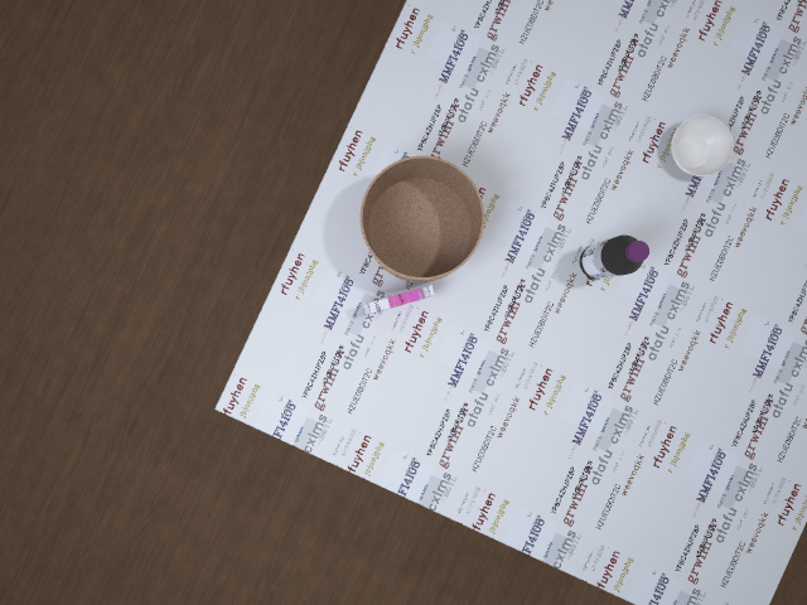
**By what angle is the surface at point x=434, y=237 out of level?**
~0°.

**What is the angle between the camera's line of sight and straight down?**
~1°.

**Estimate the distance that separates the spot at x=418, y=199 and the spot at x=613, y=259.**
~34.3 centimeters.

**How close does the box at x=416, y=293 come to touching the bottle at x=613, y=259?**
~26.3 centimeters.

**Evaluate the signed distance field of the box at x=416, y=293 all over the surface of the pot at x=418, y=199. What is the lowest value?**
~0.7 centimeters.

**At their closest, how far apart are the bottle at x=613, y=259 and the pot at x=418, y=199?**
~19.0 centimeters.

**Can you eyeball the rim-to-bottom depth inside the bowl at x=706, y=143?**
~3.3 centimeters.

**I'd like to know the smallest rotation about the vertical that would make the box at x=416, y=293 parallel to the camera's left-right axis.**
~16°.

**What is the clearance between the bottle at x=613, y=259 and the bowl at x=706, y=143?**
~17.4 centimeters.

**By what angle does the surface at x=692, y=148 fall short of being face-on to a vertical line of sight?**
~0°.

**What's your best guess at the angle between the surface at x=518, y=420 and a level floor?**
~0°.

